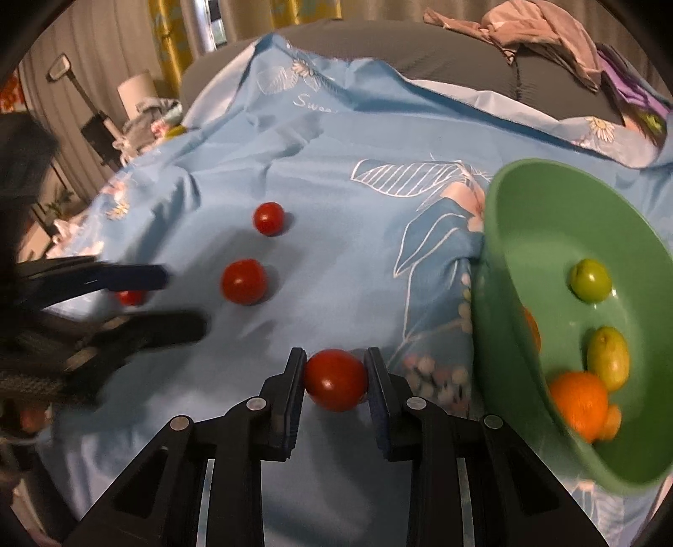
Operator: Where in the image can you see a tomato?
Robot: (335,380)
Operator: quick check: the spot at pixel (485,279) or the spot at pixel (382,436) closer to cam?
Robot: The spot at pixel (382,436).
Operator: Range to the nearby bowl? Round it. Don't use digits.
Robot: Fifteen centimetres.
